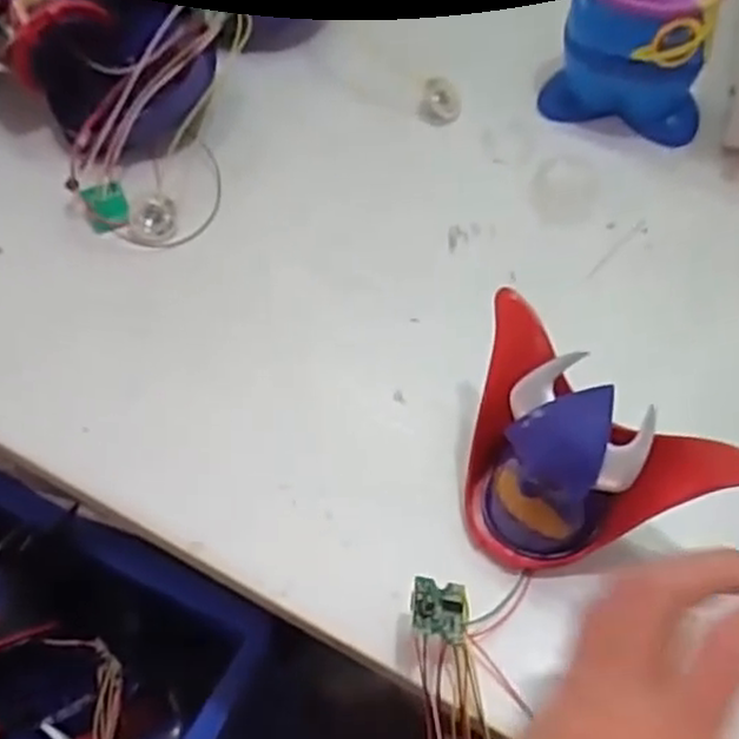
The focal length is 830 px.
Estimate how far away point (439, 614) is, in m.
0.336
